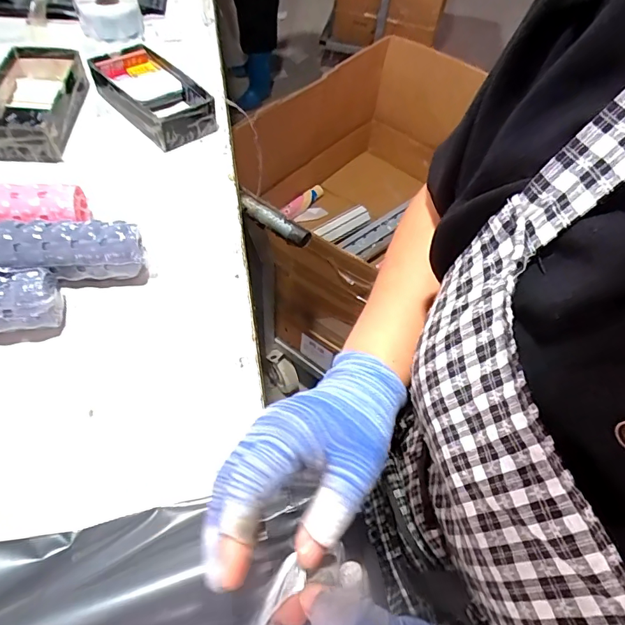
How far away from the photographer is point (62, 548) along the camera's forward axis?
357mm

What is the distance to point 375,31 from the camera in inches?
85.20

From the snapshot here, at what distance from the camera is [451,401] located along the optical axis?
235mm

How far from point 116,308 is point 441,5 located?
2.344 metres

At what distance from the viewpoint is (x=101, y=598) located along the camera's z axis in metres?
0.326

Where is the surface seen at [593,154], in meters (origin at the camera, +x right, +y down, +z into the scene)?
(0.116, -0.066, 0.186)

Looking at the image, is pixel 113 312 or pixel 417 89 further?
pixel 417 89

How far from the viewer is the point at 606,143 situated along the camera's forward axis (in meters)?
0.183

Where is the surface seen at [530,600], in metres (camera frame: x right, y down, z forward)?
(0.093, 0.123, 0.191)

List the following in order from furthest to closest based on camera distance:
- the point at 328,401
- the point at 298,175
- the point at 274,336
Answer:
the point at 298,175 > the point at 274,336 > the point at 328,401

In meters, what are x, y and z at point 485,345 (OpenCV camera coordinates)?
(0.084, 0.016, 0.219)

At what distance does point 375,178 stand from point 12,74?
113.3 centimetres

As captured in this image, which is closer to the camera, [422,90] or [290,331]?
[290,331]

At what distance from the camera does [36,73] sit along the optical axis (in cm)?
73.6

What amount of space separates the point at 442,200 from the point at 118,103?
1.939 feet

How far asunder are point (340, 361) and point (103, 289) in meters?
0.344

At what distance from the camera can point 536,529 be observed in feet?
0.622

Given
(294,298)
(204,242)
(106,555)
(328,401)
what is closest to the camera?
(328,401)

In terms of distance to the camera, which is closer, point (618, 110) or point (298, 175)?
point (618, 110)

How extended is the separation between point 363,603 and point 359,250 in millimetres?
1166

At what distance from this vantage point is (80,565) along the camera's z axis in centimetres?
34.4

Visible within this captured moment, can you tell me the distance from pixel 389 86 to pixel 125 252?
126.0 cm

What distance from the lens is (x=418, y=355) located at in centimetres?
26.2
